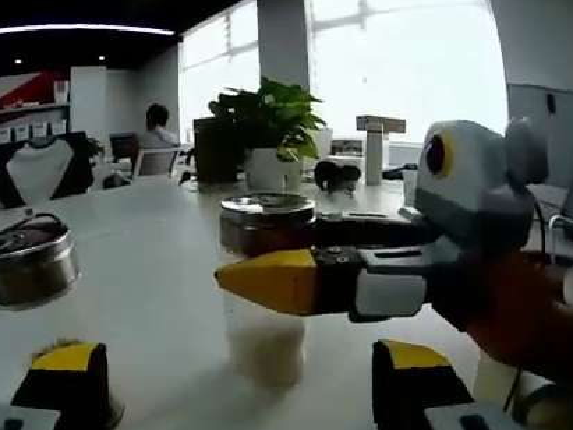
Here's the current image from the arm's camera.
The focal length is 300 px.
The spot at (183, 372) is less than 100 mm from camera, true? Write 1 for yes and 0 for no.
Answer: 0
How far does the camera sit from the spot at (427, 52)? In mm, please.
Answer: Approximately 1888 mm.
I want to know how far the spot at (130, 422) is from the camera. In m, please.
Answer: Approximately 0.127 m.
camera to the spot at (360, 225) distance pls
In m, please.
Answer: Approximately 0.191 m.
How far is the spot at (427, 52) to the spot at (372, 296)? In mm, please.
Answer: Approximately 2468 mm.
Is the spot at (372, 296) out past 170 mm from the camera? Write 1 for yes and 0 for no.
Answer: 0
